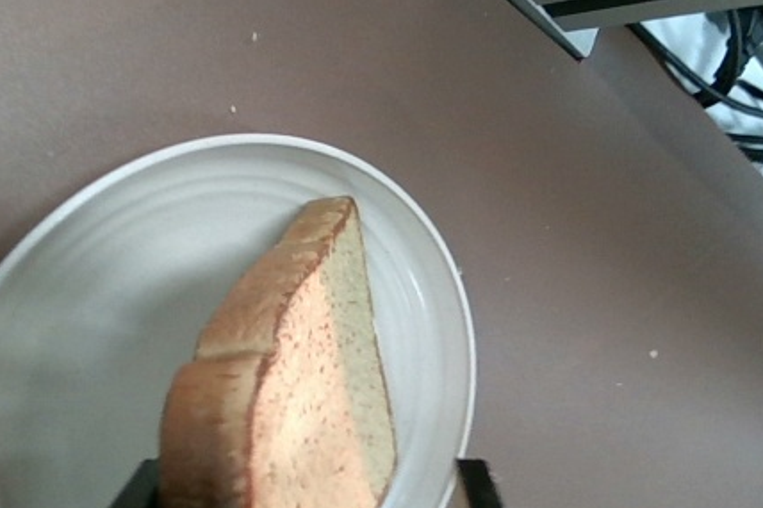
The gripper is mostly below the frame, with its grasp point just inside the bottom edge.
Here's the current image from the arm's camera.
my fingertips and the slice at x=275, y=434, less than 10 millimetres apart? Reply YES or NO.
NO

